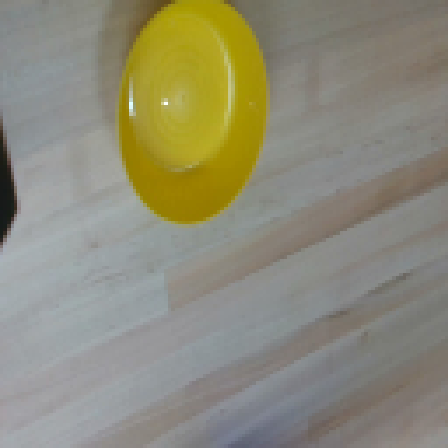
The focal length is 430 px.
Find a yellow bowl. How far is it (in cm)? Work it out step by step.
Location: (194, 110)
Endpoints: (120, 112), (264, 112)
Size in pixels = 264 - 120 = 144 px
Physical size: about 11.5 cm
Depth = focal length * physical size / size in pixels = 430 * 11.5 / 144 = 34.3 cm
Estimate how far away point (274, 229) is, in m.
0.43
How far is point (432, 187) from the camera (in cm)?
48.4
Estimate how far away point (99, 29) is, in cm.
31.8
